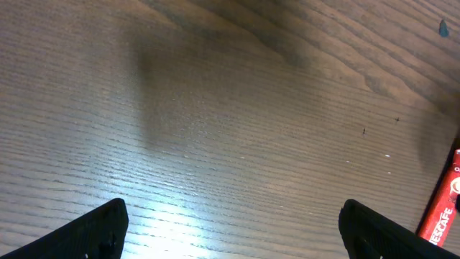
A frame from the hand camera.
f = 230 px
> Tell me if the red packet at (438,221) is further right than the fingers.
yes
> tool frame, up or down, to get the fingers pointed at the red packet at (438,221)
down
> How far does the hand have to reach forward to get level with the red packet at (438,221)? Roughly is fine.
about 11 cm
